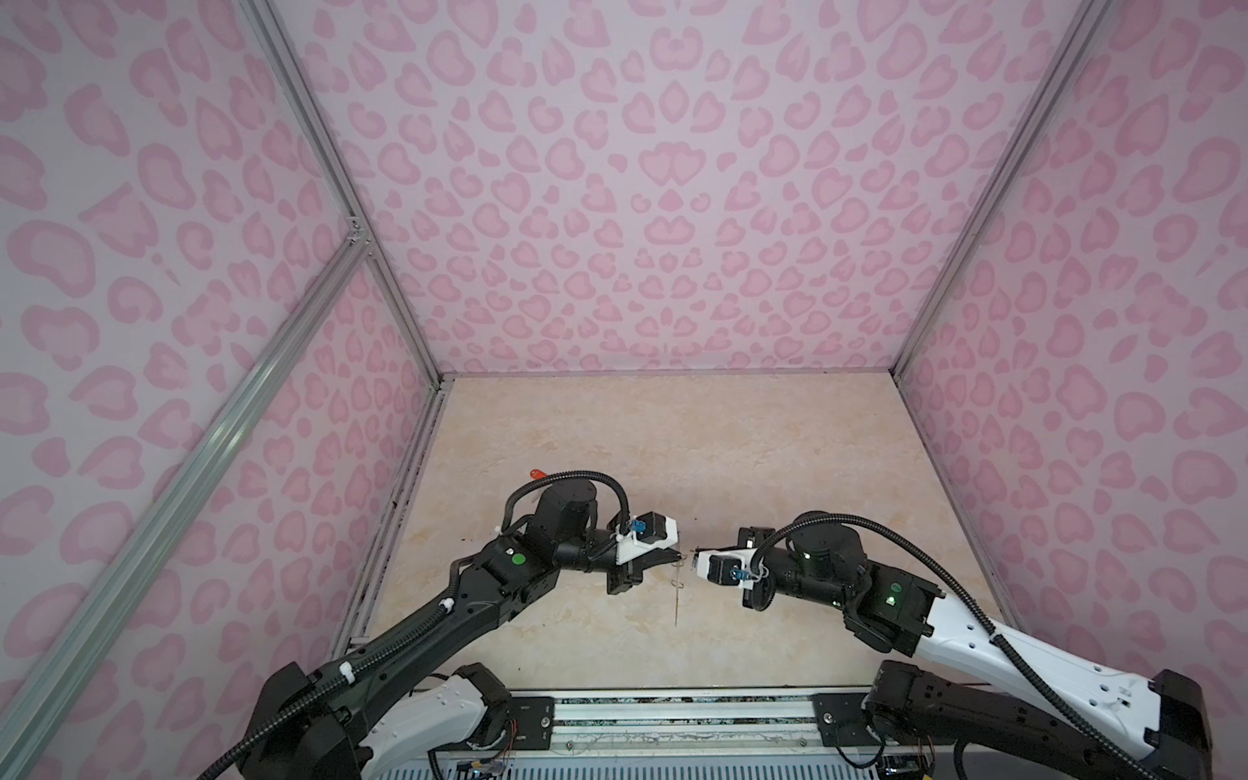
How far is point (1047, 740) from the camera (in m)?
0.508
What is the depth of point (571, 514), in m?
0.577
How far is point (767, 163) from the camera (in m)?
0.884
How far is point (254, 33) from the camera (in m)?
0.695
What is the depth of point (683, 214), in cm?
95.0
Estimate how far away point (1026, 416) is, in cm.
88.0
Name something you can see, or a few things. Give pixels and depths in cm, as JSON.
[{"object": "diagonal aluminium frame bar", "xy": [353, 247], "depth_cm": 90.0}, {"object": "aluminium base rail", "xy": [756, 723], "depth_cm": 75.9}]
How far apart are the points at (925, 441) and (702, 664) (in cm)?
75.4
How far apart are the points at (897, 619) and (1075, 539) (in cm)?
50.5
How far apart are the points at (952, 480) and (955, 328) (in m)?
0.334
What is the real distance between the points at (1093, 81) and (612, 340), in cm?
92.8
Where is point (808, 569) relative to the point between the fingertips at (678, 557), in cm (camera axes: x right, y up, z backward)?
13.9, 2.8, 14.3
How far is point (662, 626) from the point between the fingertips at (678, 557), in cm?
21.9
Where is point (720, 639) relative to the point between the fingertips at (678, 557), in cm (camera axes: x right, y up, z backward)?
8.2, -17.7, -12.8
